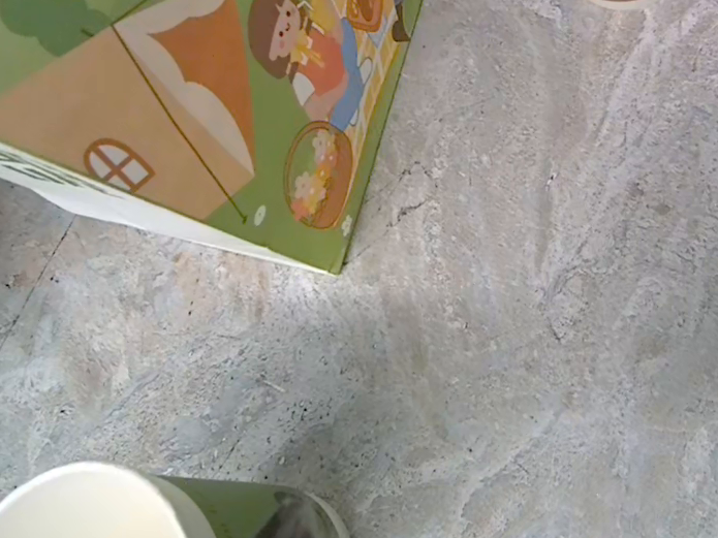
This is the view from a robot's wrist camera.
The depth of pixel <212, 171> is 10in.
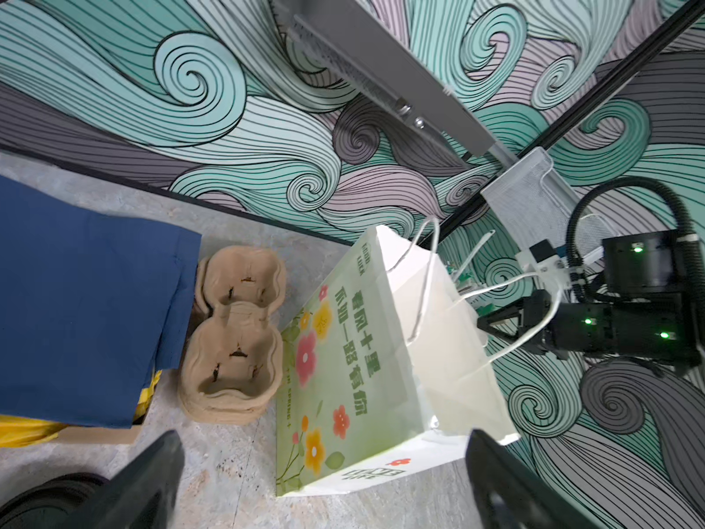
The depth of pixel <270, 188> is 25in.
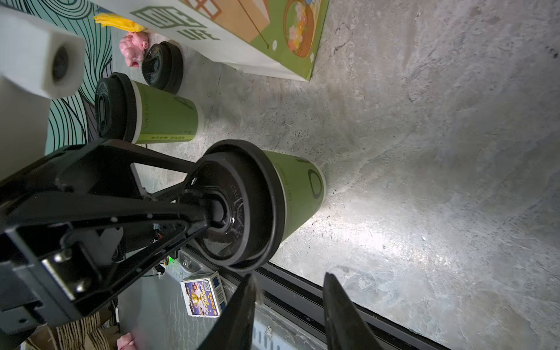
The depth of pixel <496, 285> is 6in.
